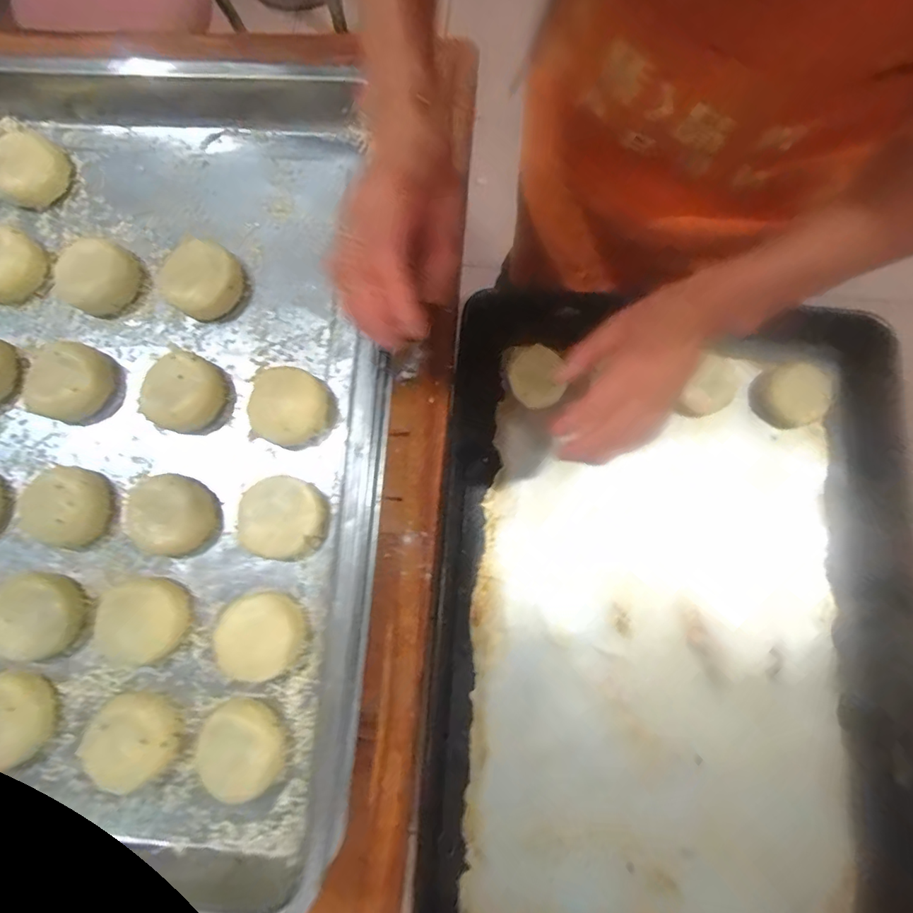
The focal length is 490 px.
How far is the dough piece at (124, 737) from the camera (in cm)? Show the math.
Endpoints: (79, 744), (181, 744)
Actual size ≈ 7.0 cm
Size in the image = 181 − 79 = 102 px
Depth = focal length × actual size / size in the image = 490 × 7.0 / 102 = 33.6 cm
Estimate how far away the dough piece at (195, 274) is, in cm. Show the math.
Endpoints: (167, 255), (238, 306)
Actual size ≈ 7.0 cm
Size in the image = √((238 − 167)² + (306 − 255)²) = 87 px
Depth = focal length × actual size / size in the image = 490 × 7.0 / 87 = 39.4 cm
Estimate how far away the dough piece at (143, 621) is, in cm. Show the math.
Endpoints: (93, 621), (192, 621)
Actual size ≈ 7.1 cm
Size in the image = 192 − 93 = 99 px
Depth = focal length × actual size / size in the image = 490 × 7.1 / 99 = 35.1 cm
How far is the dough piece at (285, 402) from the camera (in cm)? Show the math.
Endpoints: (246, 408), (335, 408)
Actual size ≈ 6.7 cm
Size in the image = 335 − 246 = 89 px
Depth = focal length × actual size / size in the image = 490 × 6.7 / 89 = 36.9 cm
